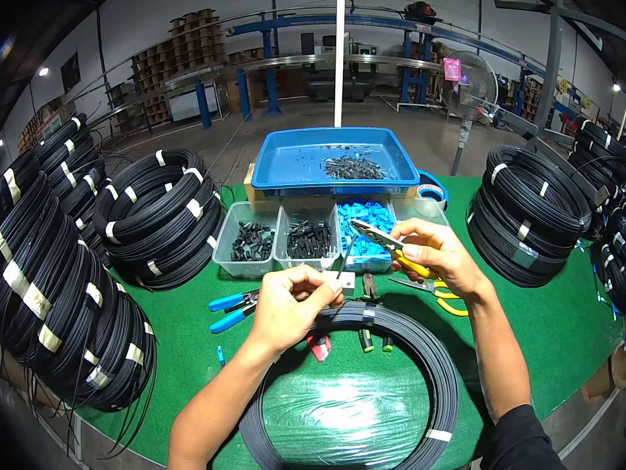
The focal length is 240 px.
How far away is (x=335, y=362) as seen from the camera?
0.344 meters

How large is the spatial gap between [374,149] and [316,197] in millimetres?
243

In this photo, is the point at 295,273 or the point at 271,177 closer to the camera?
the point at 295,273

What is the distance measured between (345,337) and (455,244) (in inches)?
9.30

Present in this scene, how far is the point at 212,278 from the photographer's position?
478mm

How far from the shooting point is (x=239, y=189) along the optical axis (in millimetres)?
684

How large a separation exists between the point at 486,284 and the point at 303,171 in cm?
45.1

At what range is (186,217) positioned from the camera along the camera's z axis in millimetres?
418

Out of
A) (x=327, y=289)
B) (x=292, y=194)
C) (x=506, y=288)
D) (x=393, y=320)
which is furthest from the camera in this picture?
(x=292, y=194)

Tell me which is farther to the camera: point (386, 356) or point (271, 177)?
point (271, 177)

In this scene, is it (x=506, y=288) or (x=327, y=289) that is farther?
(x=506, y=288)

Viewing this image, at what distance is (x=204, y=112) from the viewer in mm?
3172

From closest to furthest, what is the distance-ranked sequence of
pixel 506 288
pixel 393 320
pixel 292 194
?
pixel 393 320 < pixel 506 288 < pixel 292 194

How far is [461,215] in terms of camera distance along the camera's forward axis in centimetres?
56.3

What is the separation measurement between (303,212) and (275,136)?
0.822 ft

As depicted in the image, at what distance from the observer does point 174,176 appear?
565 mm

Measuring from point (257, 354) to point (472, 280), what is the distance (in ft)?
0.827

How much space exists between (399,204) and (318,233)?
0.247 meters

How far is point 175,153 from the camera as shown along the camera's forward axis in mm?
506

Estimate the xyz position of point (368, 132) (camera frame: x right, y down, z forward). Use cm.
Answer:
(15.6, -29.6, 63.5)

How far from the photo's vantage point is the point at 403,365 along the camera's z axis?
32.6 centimetres

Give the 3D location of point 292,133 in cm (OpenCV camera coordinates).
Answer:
(-5.9, -28.7, 64.0)

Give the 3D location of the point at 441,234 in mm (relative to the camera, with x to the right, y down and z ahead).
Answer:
(151, -1, 255)
